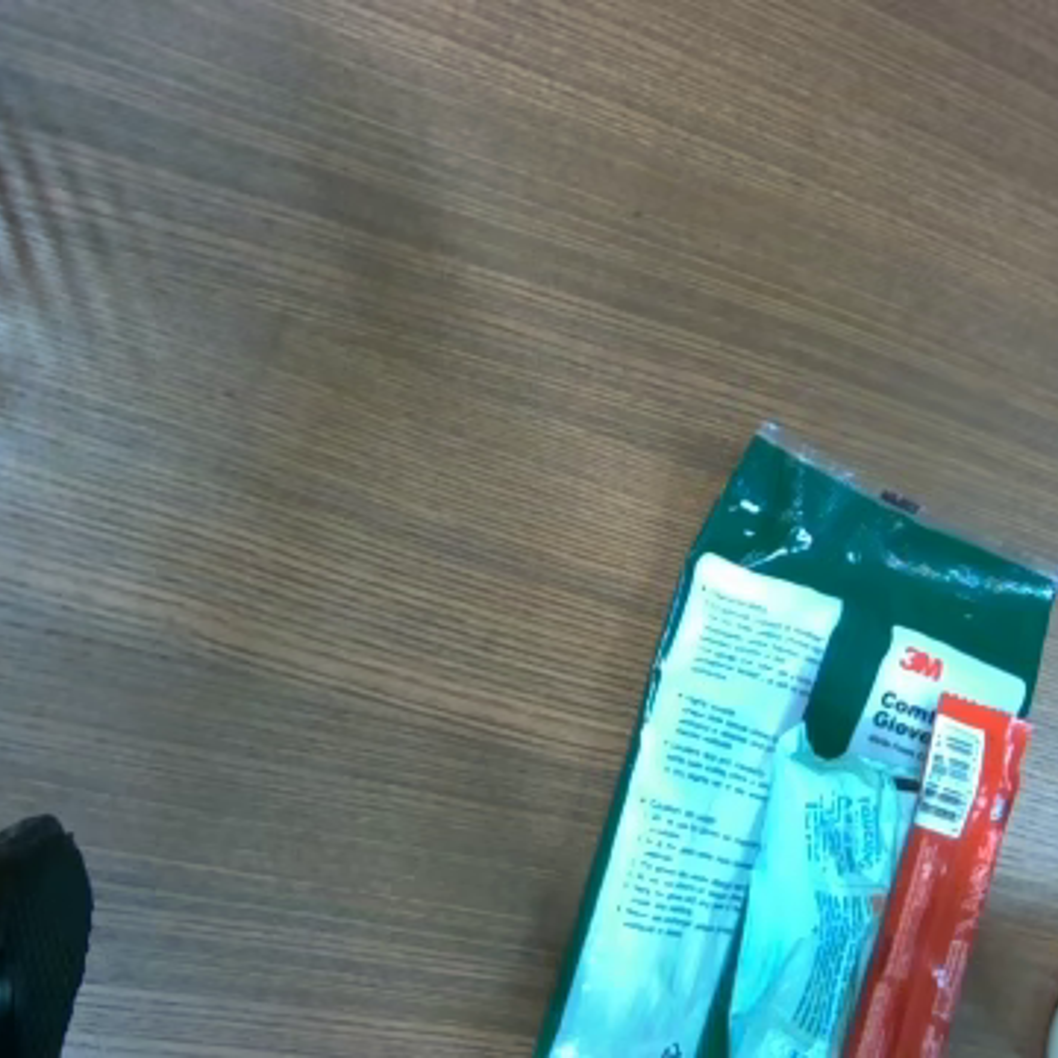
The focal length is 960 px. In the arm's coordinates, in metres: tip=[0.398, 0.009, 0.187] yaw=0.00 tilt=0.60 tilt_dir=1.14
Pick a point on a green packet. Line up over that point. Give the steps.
Green packet: pixel (850, 615)
Where the gripper would land: (443, 693)
Error right in the image ≈ 0.131 m
Error up in the image ≈ 0.024 m
Image right, in the arm's axes = (cos(yaw), sin(yaw)) = (cos(0.00), sin(0.00)) = (1.000, 0.000)
Image up, in the arm's axes = (-sin(yaw), cos(yaw)) = (0.000, 1.000)
Move = error right × image right + error up × image up = 0.131 × (1.000, 0.000) + 0.024 × (0.000, 1.000) = (0.131, 0.024) m
Goal = tip + move = (0.398, 0.009) + (0.131, 0.024) = (0.529, 0.033) m
Length of the move = √(0.131² + 0.024²) = 0.133 m
Lined up before moving (within 0.02 m)? 0.133 ≥ 0.02, so no
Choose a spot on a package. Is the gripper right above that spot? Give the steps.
Package: pixel (983, 736)
Where the gripper would land: (443, 693)
Error right in the image ≈ 0.179 m
Error up in the image ≈ -0.017 m
Image right, in the arm's axes = (cos(yaw), sin(yaw)) = (cos(0.00), sin(0.00)) = (1.000, 0.000)
Image up, in the arm's axes = (-sin(yaw), cos(yaw)) = (0.000, 1.000)
Move = error right × image right + error up × image up = 0.179 × (1.000, 0.000) + (-0.017) × (0.000, 1.000) = (0.179, -0.017) m
Goal = tip + move = (0.398, 0.009) + (0.179, -0.017) = (0.577, -0.008) m
Length of the move = √(0.179² + (-0.017)²) = 0.180 m
Lined up (within 0.02 m)? 0.180 ≥ 0.02, so no
